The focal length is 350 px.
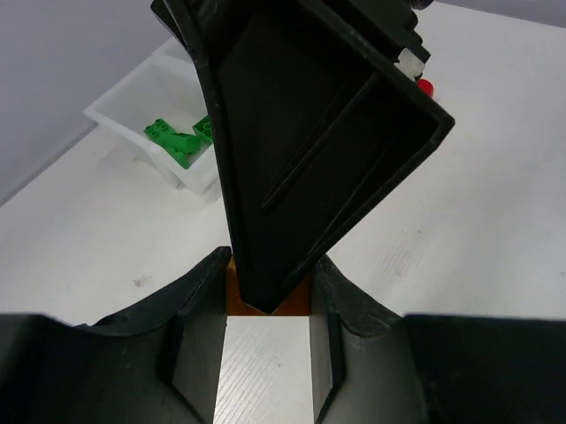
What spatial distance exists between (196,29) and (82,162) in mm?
484

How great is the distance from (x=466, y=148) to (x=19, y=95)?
1.882 feet

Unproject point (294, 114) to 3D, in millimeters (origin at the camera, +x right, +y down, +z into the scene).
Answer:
(4, -27, 91)

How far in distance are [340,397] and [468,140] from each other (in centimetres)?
42.1

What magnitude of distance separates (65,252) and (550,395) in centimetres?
47.5

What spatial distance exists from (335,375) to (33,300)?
43.8cm

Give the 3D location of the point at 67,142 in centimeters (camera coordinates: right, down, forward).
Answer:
(-32.7, -11.6, 52.8)

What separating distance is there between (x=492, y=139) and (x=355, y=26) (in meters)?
0.401

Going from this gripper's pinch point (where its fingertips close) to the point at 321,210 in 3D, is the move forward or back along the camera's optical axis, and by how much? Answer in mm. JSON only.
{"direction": "back", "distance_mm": 49}

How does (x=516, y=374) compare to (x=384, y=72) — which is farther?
(x=384, y=72)

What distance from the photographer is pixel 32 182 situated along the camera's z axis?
0.482m

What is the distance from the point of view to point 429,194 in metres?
0.379

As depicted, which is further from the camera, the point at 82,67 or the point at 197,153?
the point at 82,67

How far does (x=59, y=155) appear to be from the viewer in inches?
20.34

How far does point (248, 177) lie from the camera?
0.318 ft

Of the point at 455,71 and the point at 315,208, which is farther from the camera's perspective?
the point at 455,71

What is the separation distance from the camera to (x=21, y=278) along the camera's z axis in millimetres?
402

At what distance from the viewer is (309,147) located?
93 millimetres

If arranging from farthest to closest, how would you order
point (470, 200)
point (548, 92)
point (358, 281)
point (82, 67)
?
point (82, 67) → point (548, 92) → point (470, 200) → point (358, 281)

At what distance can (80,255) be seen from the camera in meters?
0.406

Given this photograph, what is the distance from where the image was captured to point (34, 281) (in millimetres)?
397

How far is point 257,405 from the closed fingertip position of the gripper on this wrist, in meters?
0.209

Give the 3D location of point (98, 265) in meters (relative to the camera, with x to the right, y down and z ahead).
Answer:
(-0.208, 0.055, 0.396)

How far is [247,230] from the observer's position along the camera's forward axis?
103mm

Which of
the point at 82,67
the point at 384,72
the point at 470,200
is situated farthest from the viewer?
the point at 82,67

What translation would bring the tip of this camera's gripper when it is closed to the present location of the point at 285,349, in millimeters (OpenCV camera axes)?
(11, 105, 170)

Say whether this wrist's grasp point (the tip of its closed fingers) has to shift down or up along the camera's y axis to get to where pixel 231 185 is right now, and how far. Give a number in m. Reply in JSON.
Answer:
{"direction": "up", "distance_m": 0.026}
